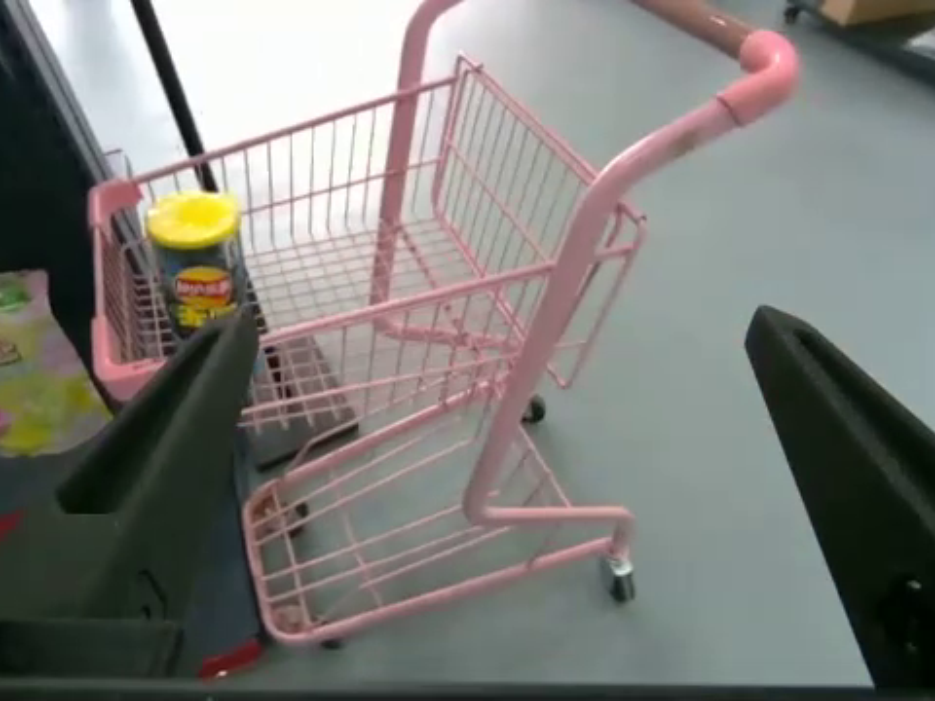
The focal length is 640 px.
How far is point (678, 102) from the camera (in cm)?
245.6
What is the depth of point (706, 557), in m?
1.18
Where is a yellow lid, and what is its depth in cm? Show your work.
Position in the image: (193, 217)
Edge pixels: (147, 221), (236, 221)
Size in pixels = 236 - 147 = 89 px
Physical size ≈ 6.6 cm
Distance from the camera = focal length · physical size / size in pixels = 640 · 6.6 / 89 = 47.5 cm
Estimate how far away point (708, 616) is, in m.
1.11
